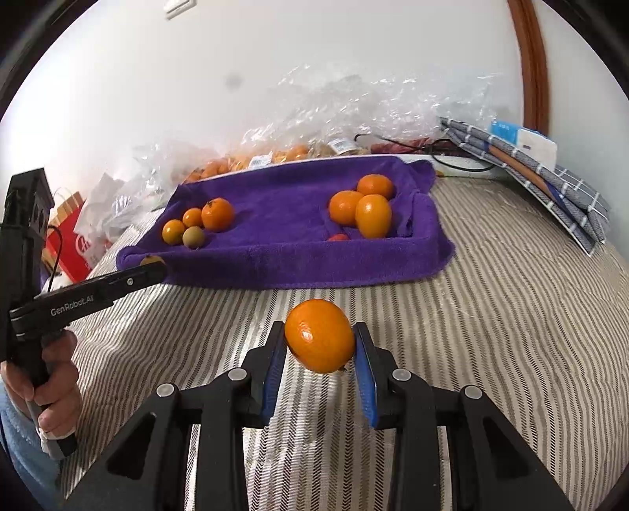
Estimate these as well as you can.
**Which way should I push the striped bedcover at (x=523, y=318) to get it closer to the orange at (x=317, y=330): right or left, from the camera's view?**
Left.

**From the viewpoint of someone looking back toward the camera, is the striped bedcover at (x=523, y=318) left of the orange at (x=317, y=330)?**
Yes.

